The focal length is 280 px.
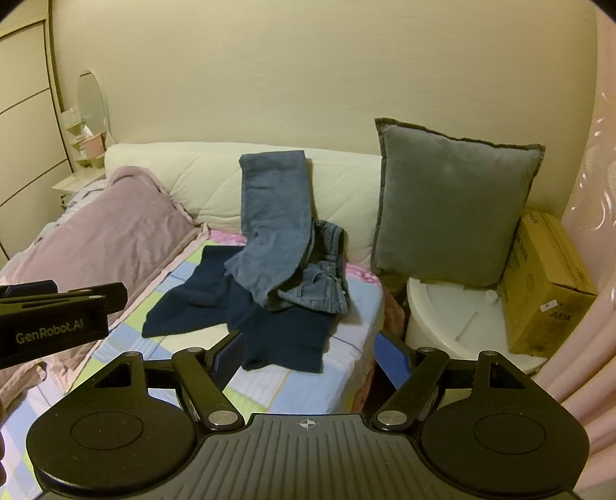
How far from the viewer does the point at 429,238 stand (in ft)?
2.235

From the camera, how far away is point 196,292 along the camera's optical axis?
0.774 m

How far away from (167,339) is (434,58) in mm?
1080

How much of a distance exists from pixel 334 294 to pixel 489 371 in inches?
22.84

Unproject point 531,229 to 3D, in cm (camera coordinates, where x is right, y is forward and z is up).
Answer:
(56.2, 54.2, 9.8)

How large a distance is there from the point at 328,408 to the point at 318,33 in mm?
1015

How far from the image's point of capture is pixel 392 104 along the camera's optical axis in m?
0.742

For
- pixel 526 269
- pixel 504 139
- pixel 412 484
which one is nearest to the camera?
pixel 412 484

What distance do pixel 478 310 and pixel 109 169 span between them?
1.660m

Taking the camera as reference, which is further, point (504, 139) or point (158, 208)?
point (158, 208)

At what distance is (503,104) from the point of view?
588 mm

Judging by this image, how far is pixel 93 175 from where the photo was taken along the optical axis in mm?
1329

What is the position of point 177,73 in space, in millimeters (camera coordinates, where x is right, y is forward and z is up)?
(-520, 920, 815)

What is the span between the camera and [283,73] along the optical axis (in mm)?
799

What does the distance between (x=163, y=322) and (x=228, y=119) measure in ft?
2.522

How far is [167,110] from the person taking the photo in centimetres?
105.2

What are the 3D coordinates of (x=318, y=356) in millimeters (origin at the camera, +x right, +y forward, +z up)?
(34, 603, -187)

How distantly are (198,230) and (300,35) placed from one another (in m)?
0.763

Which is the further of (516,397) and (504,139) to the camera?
(504,139)

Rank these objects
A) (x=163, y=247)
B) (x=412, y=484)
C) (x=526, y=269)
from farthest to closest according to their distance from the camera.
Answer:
(x=163, y=247)
(x=526, y=269)
(x=412, y=484)

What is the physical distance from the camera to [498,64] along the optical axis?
517 millimetres

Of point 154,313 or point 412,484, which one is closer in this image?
point 412,484

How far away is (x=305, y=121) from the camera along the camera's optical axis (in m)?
0.883
